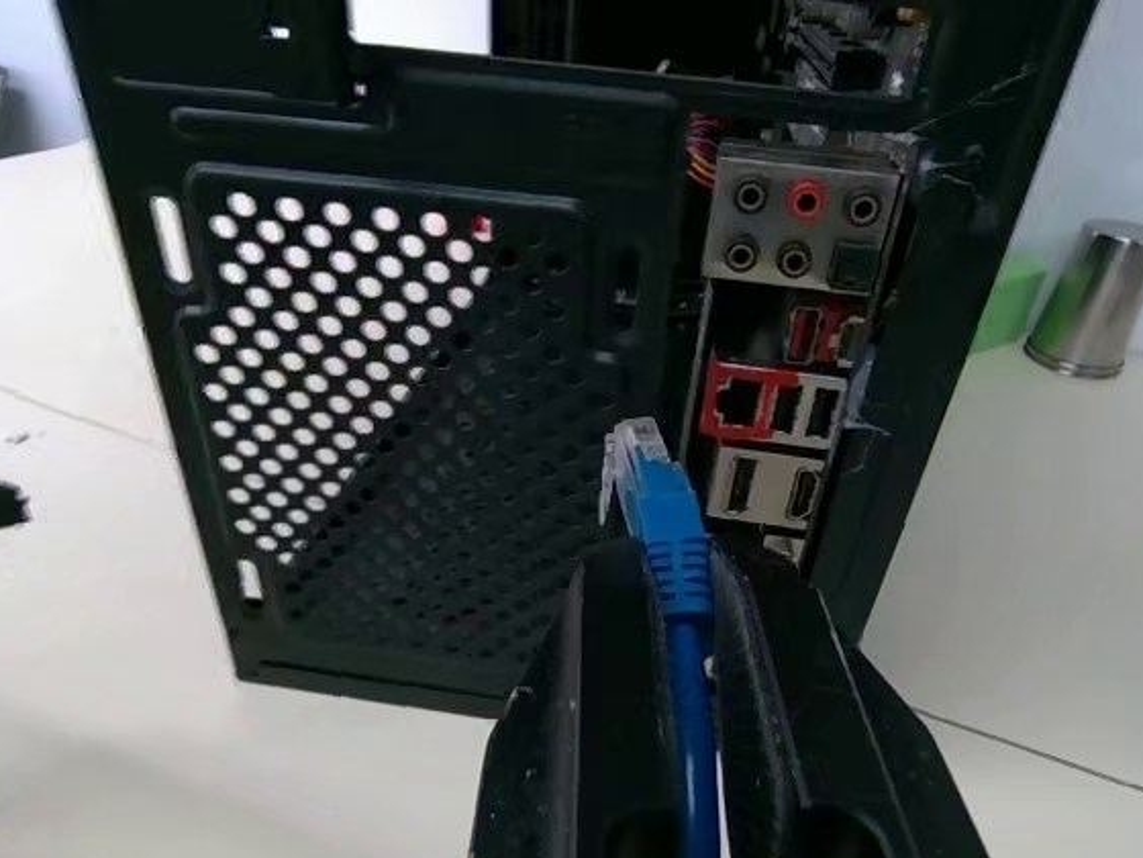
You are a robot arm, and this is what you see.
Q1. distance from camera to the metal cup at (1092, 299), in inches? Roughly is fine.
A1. 19 in or so.

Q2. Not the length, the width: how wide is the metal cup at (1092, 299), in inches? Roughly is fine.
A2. 2 in

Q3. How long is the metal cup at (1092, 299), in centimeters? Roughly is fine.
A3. Somewhere around 9 cm.

